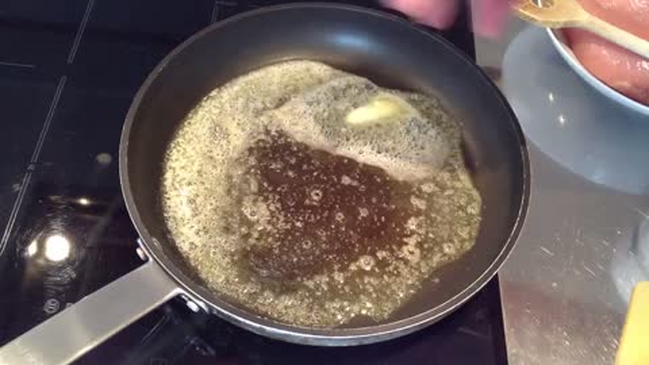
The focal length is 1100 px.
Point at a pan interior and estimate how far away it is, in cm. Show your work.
Location: (348, 54)
Edges: (141, 95), (522, 160)
Span in pixels = √((522 - 141)² + (160 - 95)²) = 387 px
Actual span ≈ 25.2 cm
Depth = focal length × actual span / span in pixels = 1100 × 25.2 / 387 = 71.6 cm
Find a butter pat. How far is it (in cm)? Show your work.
Location: (380, 111)
Edges: (345, 118), (411, 106)
Span in pixels = √((411 - 345)² + (118 - 106)²) = 67 px
Actual span ≈ 4.5 cm
Depth = focal length × actual span / span in pixels = 1100 × 4.5 / 67 = 73.9 cm
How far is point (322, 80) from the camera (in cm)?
73.8
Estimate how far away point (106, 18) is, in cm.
73.8
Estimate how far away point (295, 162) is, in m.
0.688
